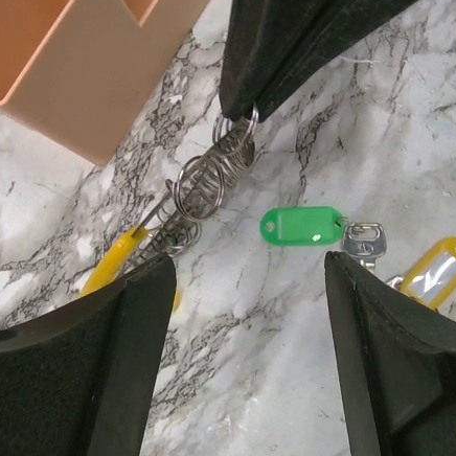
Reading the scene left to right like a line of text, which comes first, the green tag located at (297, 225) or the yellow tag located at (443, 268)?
the green tag
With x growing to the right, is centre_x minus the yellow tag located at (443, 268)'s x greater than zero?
no
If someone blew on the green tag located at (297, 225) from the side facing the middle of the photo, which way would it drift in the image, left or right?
right
